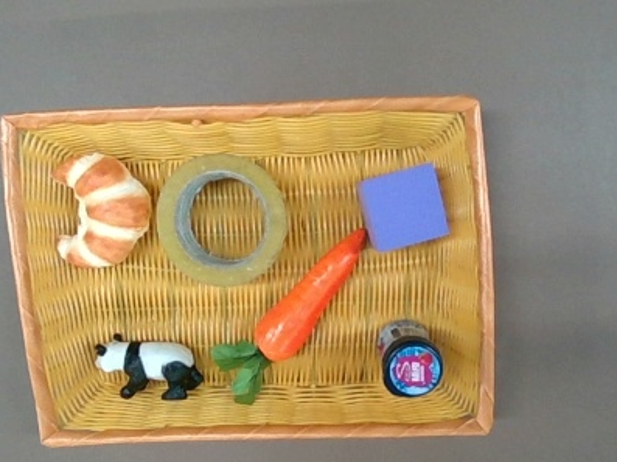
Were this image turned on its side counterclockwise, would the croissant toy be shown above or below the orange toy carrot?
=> below
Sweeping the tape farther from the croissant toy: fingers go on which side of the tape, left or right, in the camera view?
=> left
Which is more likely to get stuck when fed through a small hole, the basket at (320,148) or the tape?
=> the basket
